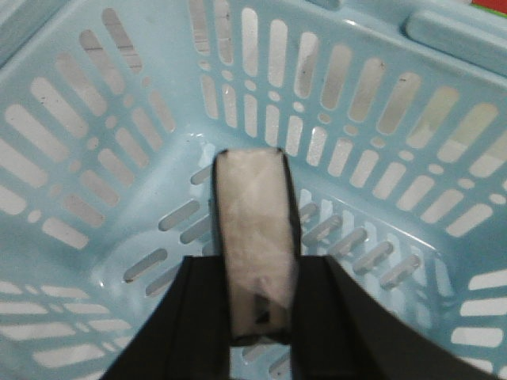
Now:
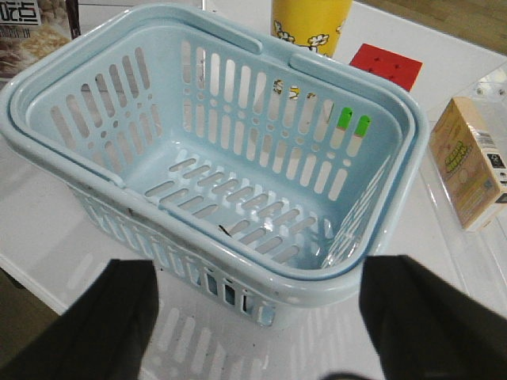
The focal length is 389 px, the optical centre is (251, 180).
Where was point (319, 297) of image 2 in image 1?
out of view
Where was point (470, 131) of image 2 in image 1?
out of view
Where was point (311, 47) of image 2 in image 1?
out of view
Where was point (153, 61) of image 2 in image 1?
[138, 26]
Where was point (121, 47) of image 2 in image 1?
[68, 18]
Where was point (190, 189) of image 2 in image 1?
hidden
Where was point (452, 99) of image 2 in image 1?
out of view
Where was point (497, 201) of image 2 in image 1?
out of view
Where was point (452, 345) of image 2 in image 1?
on the gripper
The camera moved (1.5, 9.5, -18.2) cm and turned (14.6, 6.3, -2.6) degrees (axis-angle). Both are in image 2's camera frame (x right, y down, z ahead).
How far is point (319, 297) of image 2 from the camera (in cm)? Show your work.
Same point in image 1: out of view, so can't triangulate
Estimated depth ≈ 23.2 cm
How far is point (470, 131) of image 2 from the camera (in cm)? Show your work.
Same point in image 1: out of view, so can't triangulate
Estimated depth ≈ 47.6 cm
